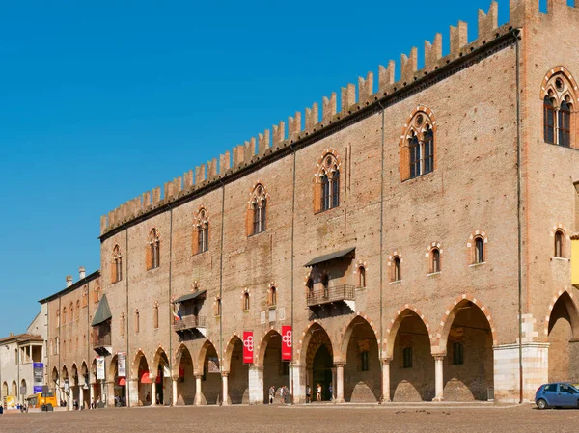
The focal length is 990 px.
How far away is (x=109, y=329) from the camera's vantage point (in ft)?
216

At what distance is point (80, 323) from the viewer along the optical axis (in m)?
74.4

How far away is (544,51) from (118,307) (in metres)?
38.5

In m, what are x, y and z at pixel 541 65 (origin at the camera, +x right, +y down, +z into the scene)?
(8.49, -5.10, 33.28)

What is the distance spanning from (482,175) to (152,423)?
13943mm

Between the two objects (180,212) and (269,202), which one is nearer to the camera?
(269,202)

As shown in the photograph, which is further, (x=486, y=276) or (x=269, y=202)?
(x=269, y=202)

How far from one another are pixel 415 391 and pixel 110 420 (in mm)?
12719

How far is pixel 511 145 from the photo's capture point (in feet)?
109

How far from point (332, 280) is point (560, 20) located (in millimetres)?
14344

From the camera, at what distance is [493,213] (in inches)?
1323

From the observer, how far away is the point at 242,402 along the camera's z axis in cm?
5256

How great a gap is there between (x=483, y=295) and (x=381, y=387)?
329 inches

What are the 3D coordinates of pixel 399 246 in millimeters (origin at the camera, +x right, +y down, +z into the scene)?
(4221, 1153, 38125)

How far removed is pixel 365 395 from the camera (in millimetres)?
42906

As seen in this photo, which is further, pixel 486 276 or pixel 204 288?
pixel 204 288

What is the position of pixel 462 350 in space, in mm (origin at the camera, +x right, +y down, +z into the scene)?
(6659, 5156, 38031)

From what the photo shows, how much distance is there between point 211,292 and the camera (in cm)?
5194

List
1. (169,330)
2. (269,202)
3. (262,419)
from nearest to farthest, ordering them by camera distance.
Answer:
(262,419)
(269,202)
(169,330)

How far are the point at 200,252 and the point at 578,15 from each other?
25927 mm

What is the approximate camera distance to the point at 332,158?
141 ft

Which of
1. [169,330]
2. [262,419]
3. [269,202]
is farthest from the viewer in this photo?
[169,330]

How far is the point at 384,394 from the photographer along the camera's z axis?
3844 centimetres
